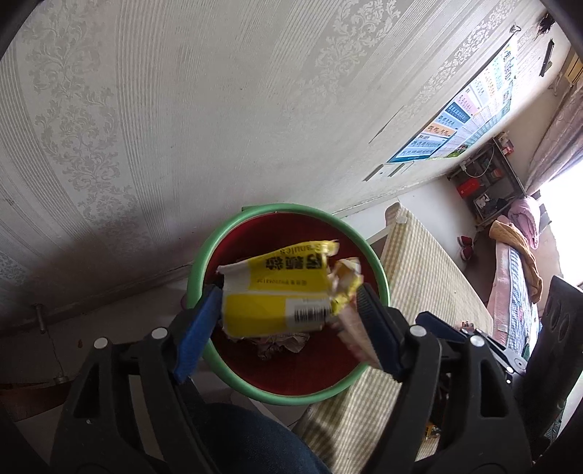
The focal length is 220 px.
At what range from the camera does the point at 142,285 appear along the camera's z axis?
50.2 centimetres

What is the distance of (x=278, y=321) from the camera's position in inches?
3.65

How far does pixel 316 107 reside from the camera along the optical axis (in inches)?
10.16

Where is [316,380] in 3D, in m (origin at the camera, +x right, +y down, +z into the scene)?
(0.033, 0.188, 0.231)

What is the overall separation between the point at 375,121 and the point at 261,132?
0.746 feet

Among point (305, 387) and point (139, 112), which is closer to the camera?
point (139, 112)

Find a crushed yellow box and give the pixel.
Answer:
(269, 309)

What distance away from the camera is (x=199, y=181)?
285 mm

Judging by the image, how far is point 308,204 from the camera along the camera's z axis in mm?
617

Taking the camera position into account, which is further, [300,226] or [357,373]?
[300,226]

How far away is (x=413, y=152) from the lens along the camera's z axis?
0.639 meters

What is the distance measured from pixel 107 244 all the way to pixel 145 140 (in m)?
0.218

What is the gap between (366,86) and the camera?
0.250 metres

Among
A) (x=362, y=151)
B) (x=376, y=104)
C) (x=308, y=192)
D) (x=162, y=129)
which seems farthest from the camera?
(x=308, y=192)

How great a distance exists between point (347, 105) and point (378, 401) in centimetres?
43.0

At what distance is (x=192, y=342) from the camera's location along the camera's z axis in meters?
0.070

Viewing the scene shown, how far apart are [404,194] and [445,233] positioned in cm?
49.4

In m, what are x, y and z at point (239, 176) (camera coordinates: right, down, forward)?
(-0.076, -0.079, 0.328)
